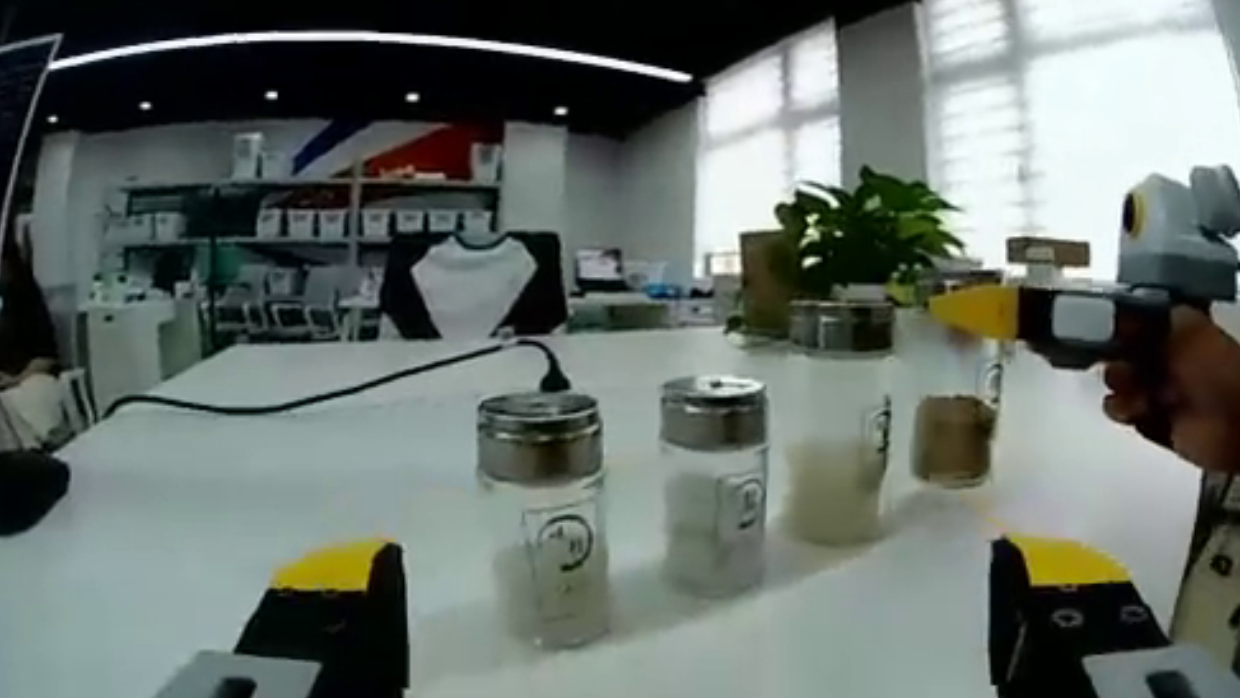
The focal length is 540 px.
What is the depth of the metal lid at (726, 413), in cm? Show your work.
Actual size ≈ 4.1 cm
Opposite edges: (660, 413), (765, 413)
Size in pixels = 765 − 660 = 105 px
Depth = focal length × actual size / size in pixels = 540 × 4.1 / 105 = 21.1 cm
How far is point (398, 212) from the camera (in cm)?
424.9
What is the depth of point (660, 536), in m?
0.259
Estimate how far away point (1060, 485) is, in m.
0.292
